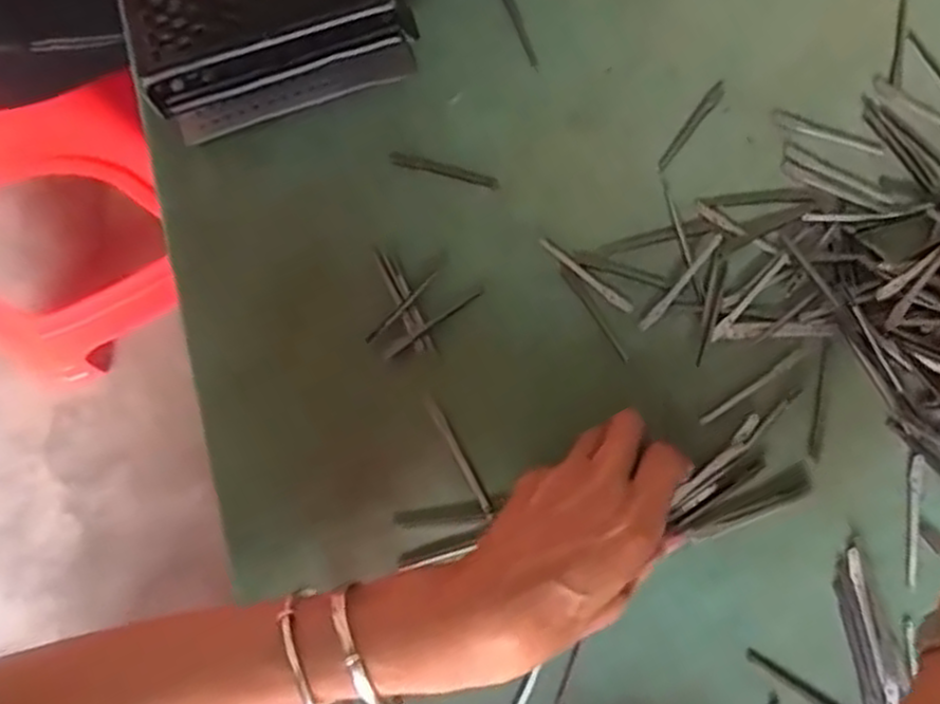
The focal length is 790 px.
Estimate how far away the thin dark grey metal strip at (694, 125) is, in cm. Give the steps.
Edge pixels: (724, 81), (658, 170)
Real size ≈ 6.5 cm
Apparent size = √((724 - 658)² + (170 - 81)²) = 111 px
Depth = focal length · real size / apparent size = 790 · 6.5 / 111 = 46.3 cm
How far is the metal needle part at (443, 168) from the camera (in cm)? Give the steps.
Edge pixels: (388, 156), (499, 183)
Real size ≈ 6.6 cm
Apparent size = √((499 - 388)² + (183 - 156)²) = 114 px
Depth = focal length · real size / apparent size = 790 · 6.6 / 114 = 45.7 cm
